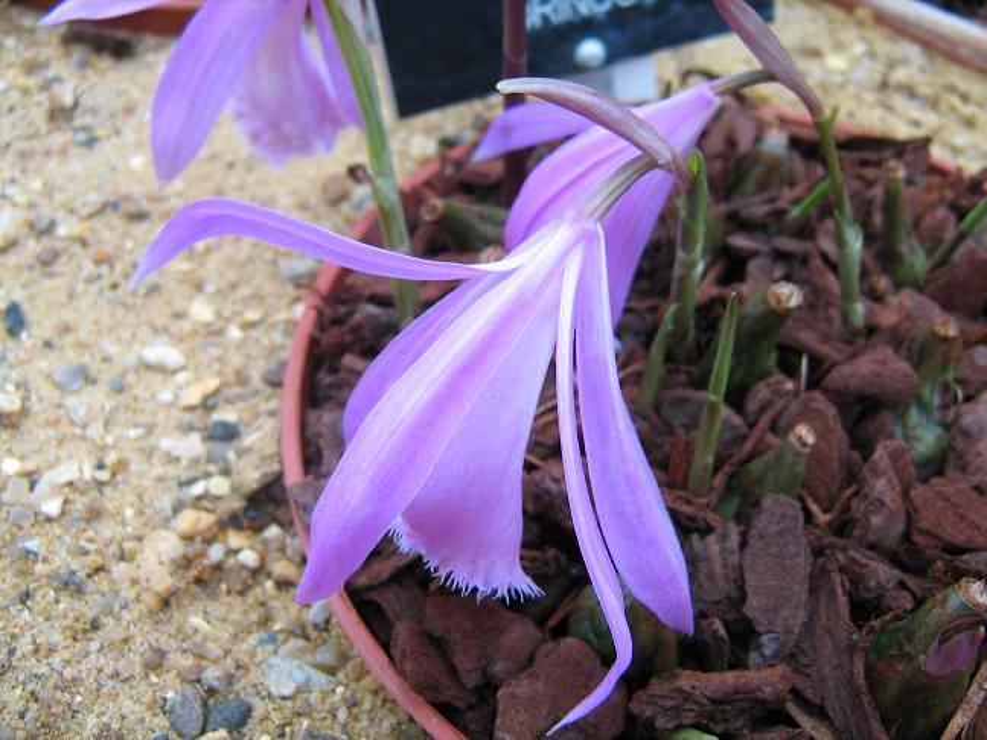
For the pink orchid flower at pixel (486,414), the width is 3 inches.
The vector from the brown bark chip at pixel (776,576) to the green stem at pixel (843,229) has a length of 2 inches.
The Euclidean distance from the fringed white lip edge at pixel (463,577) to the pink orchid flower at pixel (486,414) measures 1 inch.
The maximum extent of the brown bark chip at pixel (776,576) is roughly 1 inch.
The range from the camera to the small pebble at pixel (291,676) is 9 inches.
